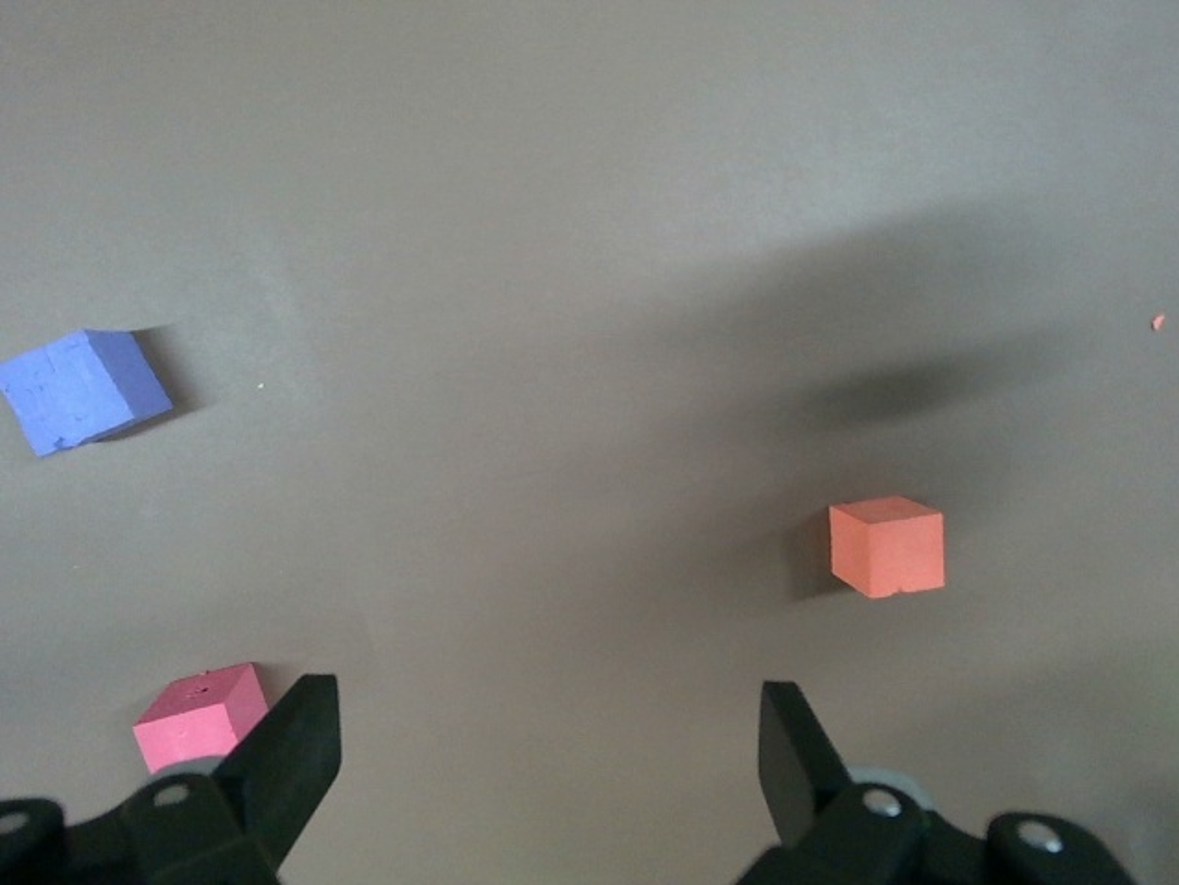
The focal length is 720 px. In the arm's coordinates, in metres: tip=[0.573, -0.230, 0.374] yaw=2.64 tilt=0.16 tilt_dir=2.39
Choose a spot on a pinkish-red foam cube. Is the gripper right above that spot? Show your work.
Pinkish-red foam cube: pixel (199, 718)
Where the gripper would land: (502, 470)
Offset right in the picture ≈ -0.208 m
Offset up in the picture ≈ -0.151 m
Picture right, in the arm's axes = (cos(yaw), sin(yaw)) = (cos(2.64), sin(2.64)) = (-0.877, 0.481)
Picture up, in the arm's axes = (-sin(yaw), cos(yaw)) = (-0.481, -0.877)
Move = offset right × picture right + offset up × picture up = -0.208 × (-0.877, 0.481) + (-0.151) × (-0.481, -0.877) = (0.255, 0.032) m
New position = tip + move = (0.573, -0.230) + (0.255, 0.032) = (0.828, -0.198) m
Length of the move = √(0.255² + 0.032²) = 0.257 m
Lined up (within 0.02 m)? 0.257 ≥ 0.02, so no
